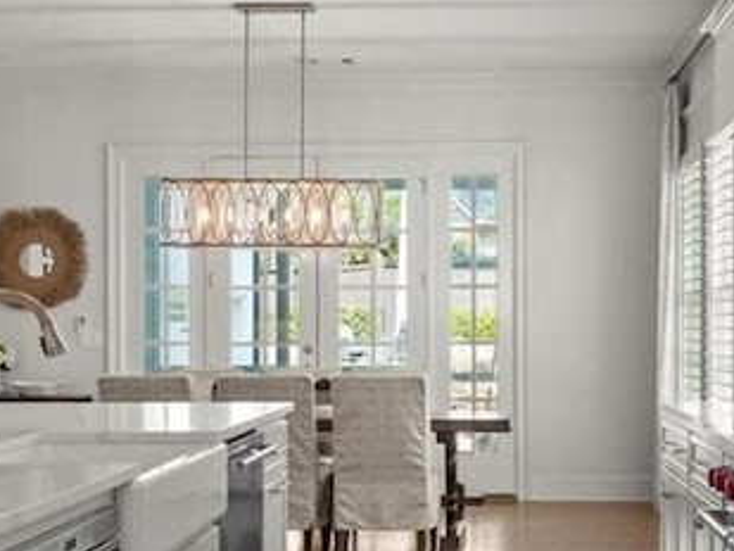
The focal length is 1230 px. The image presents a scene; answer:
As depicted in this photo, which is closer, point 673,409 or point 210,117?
point 673,409

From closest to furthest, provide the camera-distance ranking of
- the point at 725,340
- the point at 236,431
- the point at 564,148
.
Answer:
the point at 236,431 → the point at 725,340 → the point at 564,148

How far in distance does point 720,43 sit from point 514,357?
4.29 metres

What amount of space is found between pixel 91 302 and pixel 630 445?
12.1 ft

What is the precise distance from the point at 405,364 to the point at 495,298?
743 millimetres

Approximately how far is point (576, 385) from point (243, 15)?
3158mm

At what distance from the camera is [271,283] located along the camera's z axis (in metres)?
8.24

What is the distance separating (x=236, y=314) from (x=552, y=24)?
292 centimetres

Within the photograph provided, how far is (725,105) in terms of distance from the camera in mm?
3882

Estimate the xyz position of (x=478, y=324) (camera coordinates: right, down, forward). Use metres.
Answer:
(0.74, 0.32, 8.09)

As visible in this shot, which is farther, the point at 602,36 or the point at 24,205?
the point at 24,205

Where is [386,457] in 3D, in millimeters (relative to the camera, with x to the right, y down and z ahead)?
(92, 873, 5866)

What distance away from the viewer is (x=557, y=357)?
26.1 ft

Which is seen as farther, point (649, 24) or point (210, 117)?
point (210, 117)

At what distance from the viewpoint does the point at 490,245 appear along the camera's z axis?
809cm

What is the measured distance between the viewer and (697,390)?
6999mm

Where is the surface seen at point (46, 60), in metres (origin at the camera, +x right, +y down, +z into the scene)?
(-2.00, -1.34, 8.01)

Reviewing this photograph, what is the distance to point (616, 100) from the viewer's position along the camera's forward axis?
7979 mm

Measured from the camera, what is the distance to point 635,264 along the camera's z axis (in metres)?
7.93

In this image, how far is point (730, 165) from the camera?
602cm

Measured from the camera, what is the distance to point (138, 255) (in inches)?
328

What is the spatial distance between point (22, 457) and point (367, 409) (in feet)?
9.45

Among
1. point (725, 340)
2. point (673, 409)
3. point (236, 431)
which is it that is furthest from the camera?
point (725, 340)
